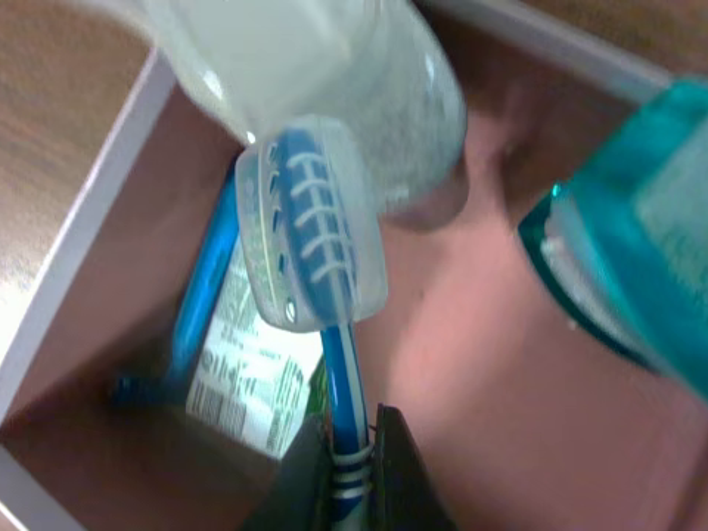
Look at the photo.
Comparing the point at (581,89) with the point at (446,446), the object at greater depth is the point at (446,446).
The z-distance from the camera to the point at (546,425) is 19.3 cm.
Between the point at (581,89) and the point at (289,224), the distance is 8.4 cm.
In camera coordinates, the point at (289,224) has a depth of 7.9 cm.
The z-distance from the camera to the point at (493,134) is 19.4 cm.
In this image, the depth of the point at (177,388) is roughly 20.4 cm.
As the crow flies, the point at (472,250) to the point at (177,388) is 13.9 cm.
